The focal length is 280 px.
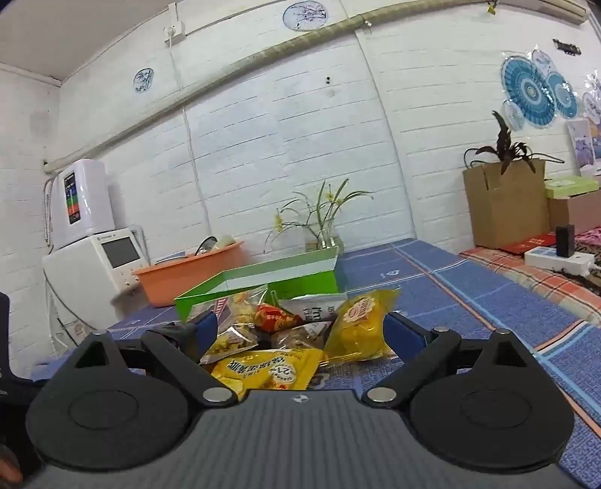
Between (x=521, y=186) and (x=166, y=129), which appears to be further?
(x=166, y=129)

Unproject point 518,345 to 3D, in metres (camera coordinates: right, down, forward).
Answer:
(0.068, 0.032, 0.064)

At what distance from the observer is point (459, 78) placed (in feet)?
2.361

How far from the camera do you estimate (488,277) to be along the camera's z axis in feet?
1.126

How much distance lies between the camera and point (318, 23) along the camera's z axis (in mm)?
730

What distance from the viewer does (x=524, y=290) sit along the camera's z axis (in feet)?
0.891

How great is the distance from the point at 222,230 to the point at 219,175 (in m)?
0.179

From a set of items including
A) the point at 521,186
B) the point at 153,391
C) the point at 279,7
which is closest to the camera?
the point at 153,391

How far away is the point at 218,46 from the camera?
76.8 centimetres

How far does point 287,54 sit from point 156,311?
839 millimetres

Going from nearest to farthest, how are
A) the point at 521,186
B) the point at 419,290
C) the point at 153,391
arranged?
the point at 153,391
the point at 419,290
the point at 521,186

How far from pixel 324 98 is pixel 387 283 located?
0.622 metres

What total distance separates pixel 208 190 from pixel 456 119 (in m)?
0.848

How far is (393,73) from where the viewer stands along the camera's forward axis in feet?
2.443

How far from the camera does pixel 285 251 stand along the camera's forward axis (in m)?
0.878

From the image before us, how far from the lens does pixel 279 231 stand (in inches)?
33.94

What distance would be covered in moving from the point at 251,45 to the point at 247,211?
22.65 inches

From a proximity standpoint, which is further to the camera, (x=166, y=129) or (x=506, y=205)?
(x=166, y=129)

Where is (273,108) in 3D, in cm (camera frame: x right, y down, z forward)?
(-8.8, -42.3, 80.2)

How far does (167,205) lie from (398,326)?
943 mm

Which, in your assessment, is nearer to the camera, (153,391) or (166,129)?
(153,391)

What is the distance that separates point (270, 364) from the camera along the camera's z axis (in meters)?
0.209

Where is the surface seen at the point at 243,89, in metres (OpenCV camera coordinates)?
(-0.186, -0.500, 0.796)
